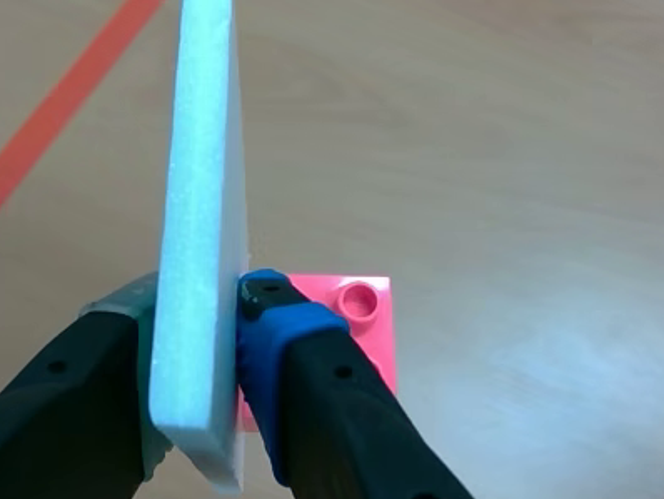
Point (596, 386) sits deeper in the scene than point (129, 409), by seventeen centimetres.
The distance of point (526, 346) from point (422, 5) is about twenty-one centimetres.
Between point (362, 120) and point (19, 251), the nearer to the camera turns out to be point (19, 251).
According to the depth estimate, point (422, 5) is thirty-nine centimetres from the camera.
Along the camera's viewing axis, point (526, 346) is twenty-eight centimetres out.
